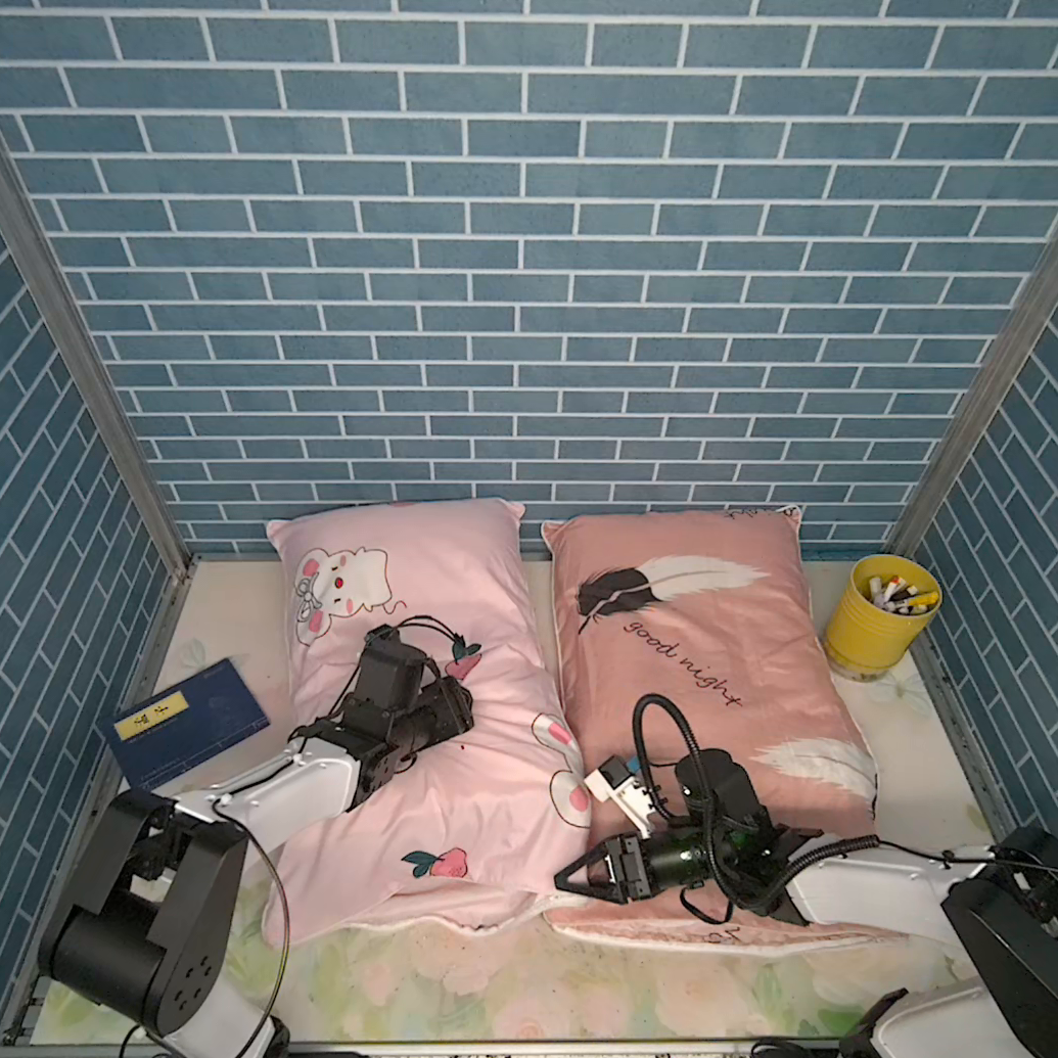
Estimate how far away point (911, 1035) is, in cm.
60.4
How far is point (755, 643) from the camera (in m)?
1.037
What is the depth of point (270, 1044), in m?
0.651
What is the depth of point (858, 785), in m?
0.902
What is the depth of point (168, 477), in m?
1.140
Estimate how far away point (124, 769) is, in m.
0.978
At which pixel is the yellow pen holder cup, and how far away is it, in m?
(882, 607), 0.994 m
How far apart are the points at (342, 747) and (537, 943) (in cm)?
36.1
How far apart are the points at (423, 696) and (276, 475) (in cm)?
50.7
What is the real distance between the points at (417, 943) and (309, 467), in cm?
69.0
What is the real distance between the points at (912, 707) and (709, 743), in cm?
36.3
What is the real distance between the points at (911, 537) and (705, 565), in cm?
37.4
